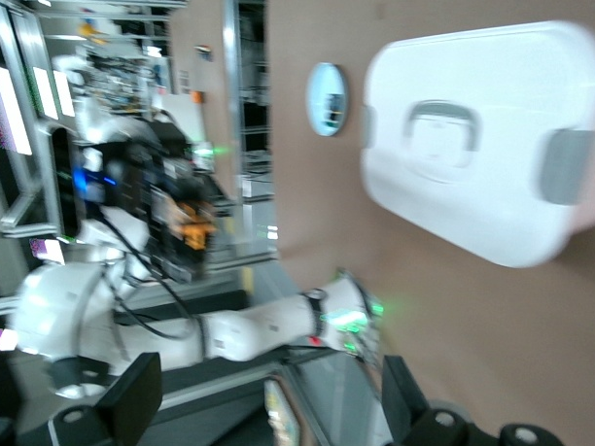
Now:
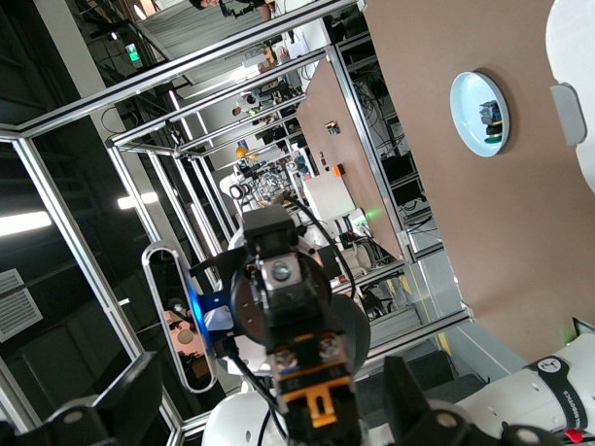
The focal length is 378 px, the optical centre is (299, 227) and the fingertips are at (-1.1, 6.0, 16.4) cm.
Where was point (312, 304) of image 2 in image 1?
[201, 189]
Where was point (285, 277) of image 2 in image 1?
[184, 173]
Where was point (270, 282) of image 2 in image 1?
[175, 173]
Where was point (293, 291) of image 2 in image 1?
[189, 181]
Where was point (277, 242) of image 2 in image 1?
[176, 149]
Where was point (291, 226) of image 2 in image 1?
[183, 142]
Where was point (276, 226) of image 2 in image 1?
[177, 139]
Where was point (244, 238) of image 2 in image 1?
[140, 138]
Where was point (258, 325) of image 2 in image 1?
[138, 201]
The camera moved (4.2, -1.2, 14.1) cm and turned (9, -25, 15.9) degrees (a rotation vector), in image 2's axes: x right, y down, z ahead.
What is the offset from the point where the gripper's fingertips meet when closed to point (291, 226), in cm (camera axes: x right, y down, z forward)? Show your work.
In image 1: (183, 142)
Lens distortion: small
With the camera's turn undone = (183, 142) rotated by (-9, 25, -15.9) degrees = (341, 216)
Parallax in x = 341 - 291 = 50 px
Pixels from centre = 341 - 299 = 42 px
Depth = (focal length * move right - pixels from centre * move ahead) / parallax = (378 * 4.2 - 42 * 14.1) / 50 = (1587.6 - 592.2) / 50 = 995.4 / 50 = 19.9 cm
Right of the camera = (x - centre x) * depth / focal length = (291 - 299) * 19.9 / 378 = -0.4 cm
Down from the camera = (y - centre y) * depth / focal length = (226 - 227) * 19.9 / 378 = -0.1 cm
From the fingertips = (right, down, depth) - fingertips = (-0.4, -0.1, 19.9) - (-1.1, 6.0, 16.4) = (0.7, -6.1, 3.5) cm
Between the fingers? no
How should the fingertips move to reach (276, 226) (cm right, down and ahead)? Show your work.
In image 1: (177, 139)
Lens distortion: small
With the camera's turn undone = (177, 139) rotated by (-9, 25, -15.9) degrees = (335, 215)
Parallax in x = 335 - 276 = 59 px
Pixels from centre = 335 - 299 = 36 px
Depth = (focal length * move right - pixels from centre * move ahead) / parallax = (378 * 4.2 - 36 * 14.1) / 59 = (1587.6 - 507.6) / 59 = 1080 / 59 = 18.3 cm
Right of the camera = (x - centre x) * depth / focal length = (276 - 299) * 18.3 / 378 = -1.1 cm
Down from the camera = (y - centre y) * depth / focal length = (226 - 227) * 18.3 / 378 = 0.0 cm
From the fingertips = (right, down, depth) - fingertips = (-1.1, 0.0, 18.3) - (-1.1, 6.0, 16.4) = (0.0, -6.0, 1.9) cm
Between the fingers? no
